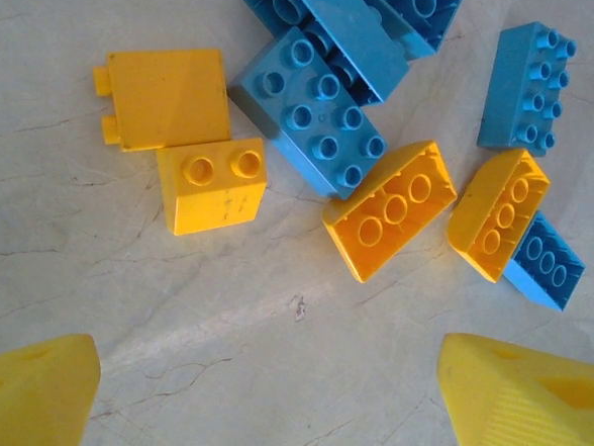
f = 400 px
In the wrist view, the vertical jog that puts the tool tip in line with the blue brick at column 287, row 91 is 46 millimetres up.
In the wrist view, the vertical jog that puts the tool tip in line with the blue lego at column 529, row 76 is 43 millimetres up.
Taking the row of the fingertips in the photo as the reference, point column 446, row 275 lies above it.
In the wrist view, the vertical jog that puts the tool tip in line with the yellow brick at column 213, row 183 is 22 millimetres up.
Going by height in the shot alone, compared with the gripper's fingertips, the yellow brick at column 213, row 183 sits higher.
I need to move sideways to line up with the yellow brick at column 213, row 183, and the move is 17 millimetres left.
